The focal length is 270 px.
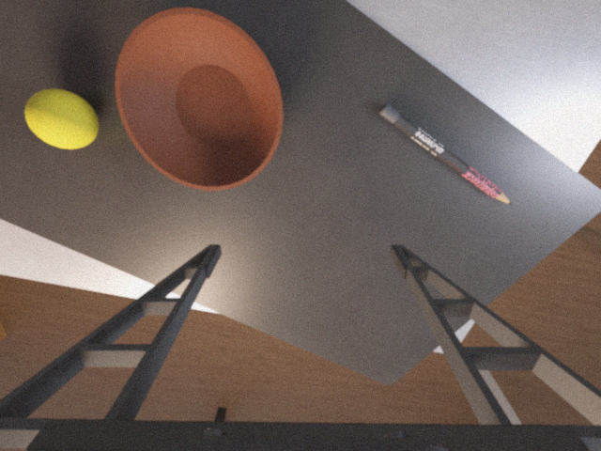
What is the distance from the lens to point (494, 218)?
9.43 inches

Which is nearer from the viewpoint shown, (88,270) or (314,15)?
(314,15)

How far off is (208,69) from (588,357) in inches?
96.20

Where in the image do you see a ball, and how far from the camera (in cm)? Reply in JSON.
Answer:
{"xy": [61, 118], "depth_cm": 18.1}

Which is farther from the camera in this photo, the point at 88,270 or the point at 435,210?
the point at 88,270

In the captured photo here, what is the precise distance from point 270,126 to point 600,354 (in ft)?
7.947

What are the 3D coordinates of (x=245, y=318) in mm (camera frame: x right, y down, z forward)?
(-61, 103, 304)

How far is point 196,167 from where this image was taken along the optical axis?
0.211m

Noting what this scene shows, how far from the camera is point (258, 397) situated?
1.918 meters

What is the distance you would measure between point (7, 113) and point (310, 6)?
9.64 inches

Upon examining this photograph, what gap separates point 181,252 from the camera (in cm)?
26.8

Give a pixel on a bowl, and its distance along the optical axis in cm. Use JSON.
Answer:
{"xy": [198, 99], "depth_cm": 20.1}

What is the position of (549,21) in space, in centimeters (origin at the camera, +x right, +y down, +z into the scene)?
(16.2, -13.2, 17.7)

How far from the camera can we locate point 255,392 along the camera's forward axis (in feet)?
6.201

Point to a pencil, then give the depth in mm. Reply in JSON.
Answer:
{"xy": [441, 152], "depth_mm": 208}

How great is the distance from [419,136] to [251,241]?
0.168 metres

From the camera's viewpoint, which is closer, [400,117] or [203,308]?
[400,117]

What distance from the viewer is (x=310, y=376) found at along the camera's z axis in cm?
179.2

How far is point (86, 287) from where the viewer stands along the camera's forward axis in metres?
0.293

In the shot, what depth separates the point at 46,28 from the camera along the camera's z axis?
0.189 m
